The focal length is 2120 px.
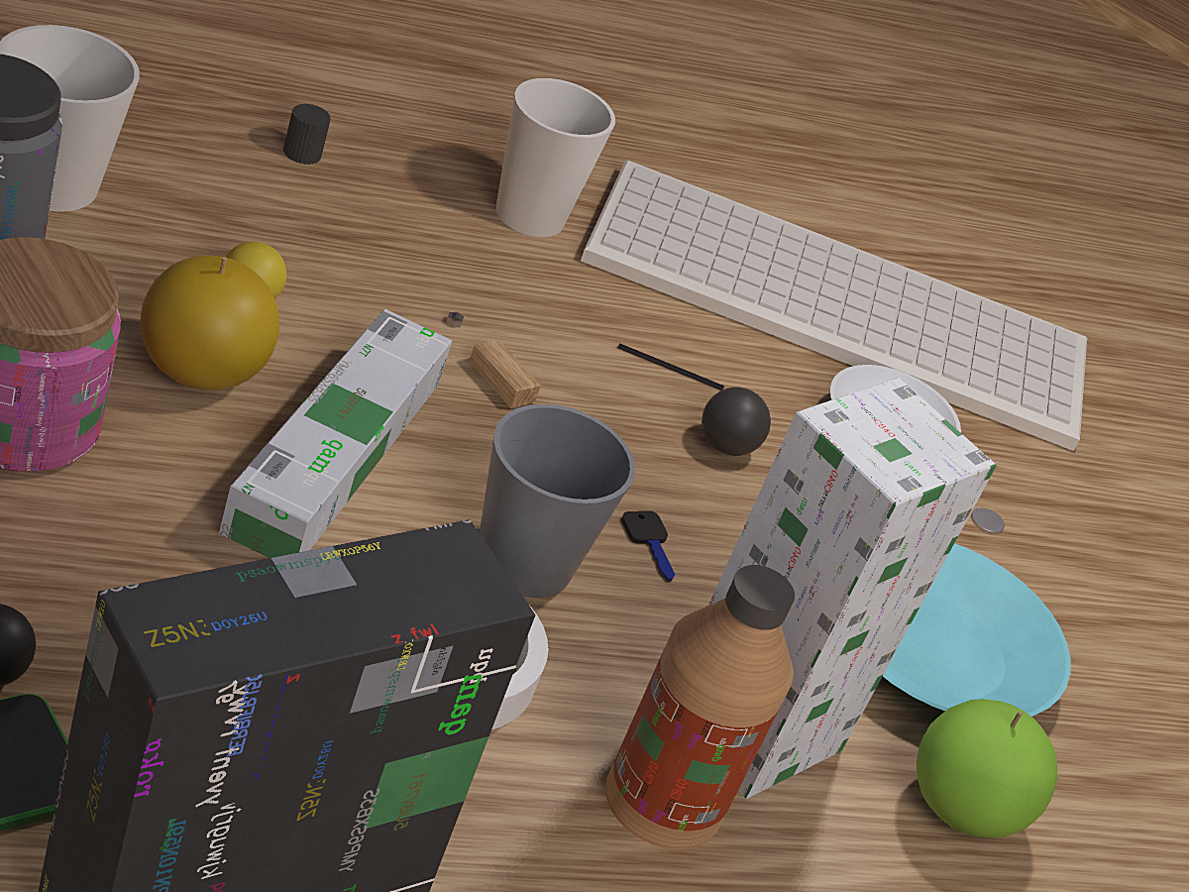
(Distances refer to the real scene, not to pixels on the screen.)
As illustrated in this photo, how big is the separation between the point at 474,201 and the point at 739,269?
0.19 metres

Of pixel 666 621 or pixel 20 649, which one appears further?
pixel 666 621

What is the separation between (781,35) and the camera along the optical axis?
1787 mm

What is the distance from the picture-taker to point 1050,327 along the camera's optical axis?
1.52m

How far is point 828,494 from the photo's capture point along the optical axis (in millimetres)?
1007

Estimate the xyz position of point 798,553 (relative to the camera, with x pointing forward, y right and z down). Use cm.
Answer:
(103.2, 9.9, 5.2)

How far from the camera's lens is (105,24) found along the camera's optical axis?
1.50 meters

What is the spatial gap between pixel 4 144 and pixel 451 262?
33.4 centimetres

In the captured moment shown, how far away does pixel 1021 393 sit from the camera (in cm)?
144.9

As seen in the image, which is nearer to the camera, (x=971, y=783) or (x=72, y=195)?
(x=971, y=783)

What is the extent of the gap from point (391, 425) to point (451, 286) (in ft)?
0.62

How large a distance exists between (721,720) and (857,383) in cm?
44.7

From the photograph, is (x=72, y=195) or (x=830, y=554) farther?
(x=72, y=195)

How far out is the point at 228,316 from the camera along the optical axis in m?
1.18

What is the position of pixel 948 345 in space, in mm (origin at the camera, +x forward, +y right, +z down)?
(1464, 244, -69)

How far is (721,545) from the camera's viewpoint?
4.125ft

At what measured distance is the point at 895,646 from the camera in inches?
43.30
